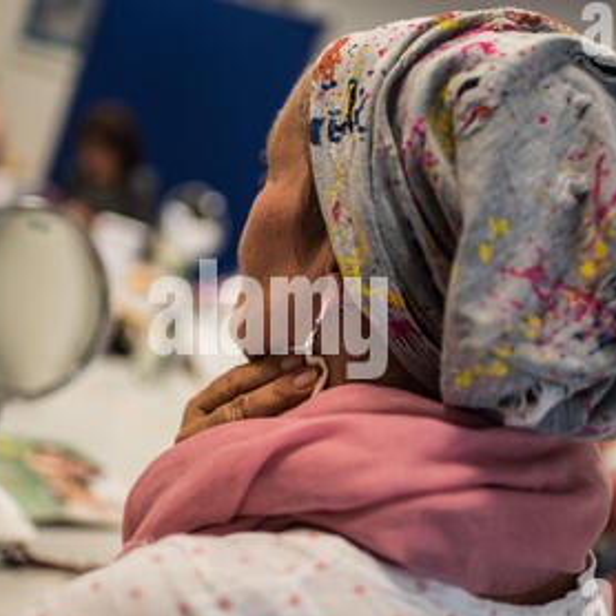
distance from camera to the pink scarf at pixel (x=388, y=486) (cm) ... 72.7
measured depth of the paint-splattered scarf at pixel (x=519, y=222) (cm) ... 69.8
